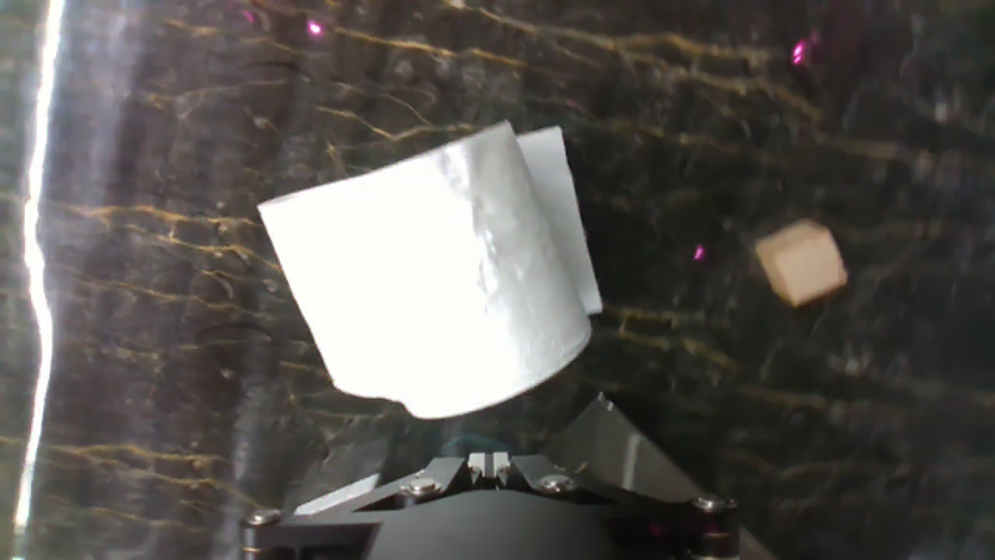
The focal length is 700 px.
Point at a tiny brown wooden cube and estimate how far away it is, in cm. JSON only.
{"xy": [796, 251], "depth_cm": 34.3}
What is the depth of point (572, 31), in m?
0.35
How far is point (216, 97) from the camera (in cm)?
36.2
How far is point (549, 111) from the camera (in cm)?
35.9
